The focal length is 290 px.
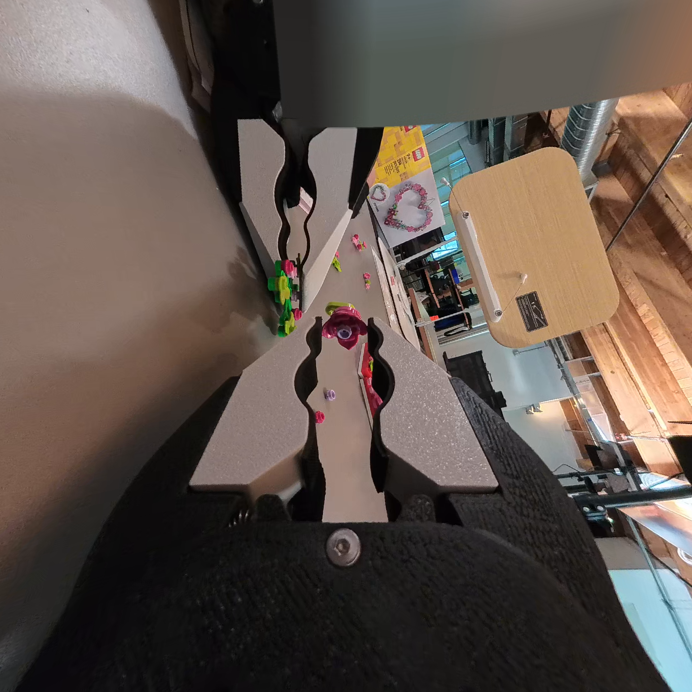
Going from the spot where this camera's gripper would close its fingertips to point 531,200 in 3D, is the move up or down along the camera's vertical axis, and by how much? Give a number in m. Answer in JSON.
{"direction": "up", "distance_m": 0.257}

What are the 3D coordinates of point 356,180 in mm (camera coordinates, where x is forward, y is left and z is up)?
(156, -6, 89)

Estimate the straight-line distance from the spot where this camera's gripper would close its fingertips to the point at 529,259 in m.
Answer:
0.542

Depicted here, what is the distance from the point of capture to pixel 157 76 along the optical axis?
14.2 cm

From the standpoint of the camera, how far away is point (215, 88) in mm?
149

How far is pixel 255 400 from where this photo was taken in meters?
0.086

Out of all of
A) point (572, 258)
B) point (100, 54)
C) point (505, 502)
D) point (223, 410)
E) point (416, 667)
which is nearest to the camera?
point (416, 667)

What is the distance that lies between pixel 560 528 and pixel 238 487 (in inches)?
2.59

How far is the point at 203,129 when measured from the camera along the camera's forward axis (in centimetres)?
16.4

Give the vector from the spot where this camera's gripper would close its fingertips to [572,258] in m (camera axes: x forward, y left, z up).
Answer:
(0.385, -0.420, 0.148)

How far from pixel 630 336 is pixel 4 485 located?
649.6cm

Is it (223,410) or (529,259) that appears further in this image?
(529,259)

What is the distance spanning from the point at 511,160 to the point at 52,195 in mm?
676

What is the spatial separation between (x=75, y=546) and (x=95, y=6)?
0.199 meters

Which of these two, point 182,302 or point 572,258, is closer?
point 182,302

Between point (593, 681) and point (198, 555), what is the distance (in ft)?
0.192

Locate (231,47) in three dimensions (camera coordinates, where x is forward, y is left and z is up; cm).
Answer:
(14.4, 5.6, 14.8)

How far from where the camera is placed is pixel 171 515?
59 millimetres

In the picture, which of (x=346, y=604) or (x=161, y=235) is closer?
(x=346, y=604)

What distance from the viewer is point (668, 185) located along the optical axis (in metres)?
2.815

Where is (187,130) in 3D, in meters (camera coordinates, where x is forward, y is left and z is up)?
(0.150, 0.082, 0.112)

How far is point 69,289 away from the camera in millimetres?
82

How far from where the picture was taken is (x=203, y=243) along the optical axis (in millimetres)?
136

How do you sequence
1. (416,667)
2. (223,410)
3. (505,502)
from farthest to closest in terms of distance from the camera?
(223,410), (505,502), (416,667)

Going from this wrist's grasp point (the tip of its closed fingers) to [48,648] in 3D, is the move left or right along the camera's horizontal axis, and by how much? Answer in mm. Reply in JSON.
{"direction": "left", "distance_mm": 44}

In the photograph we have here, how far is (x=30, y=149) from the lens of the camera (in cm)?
8.4

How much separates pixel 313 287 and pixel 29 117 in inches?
4.65
